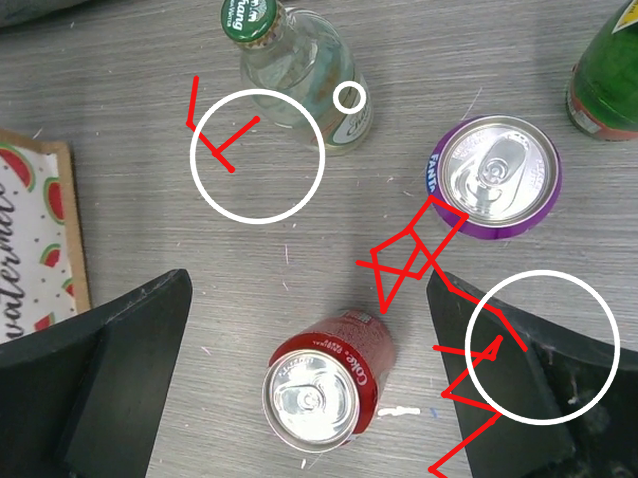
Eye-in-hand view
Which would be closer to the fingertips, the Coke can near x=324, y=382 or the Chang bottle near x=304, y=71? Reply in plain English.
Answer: The Coke can is the closer one.
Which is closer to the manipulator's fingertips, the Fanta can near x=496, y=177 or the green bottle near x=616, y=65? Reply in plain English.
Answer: The Fanta can.
